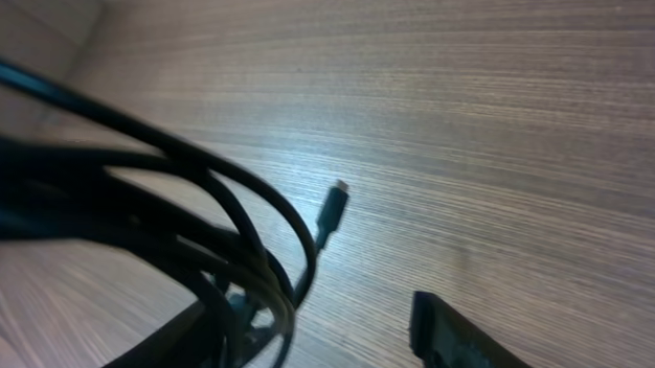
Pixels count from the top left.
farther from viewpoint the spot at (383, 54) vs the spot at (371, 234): spot at (383, 54)
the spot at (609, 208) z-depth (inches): 8.5
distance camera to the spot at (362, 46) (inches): 13.7
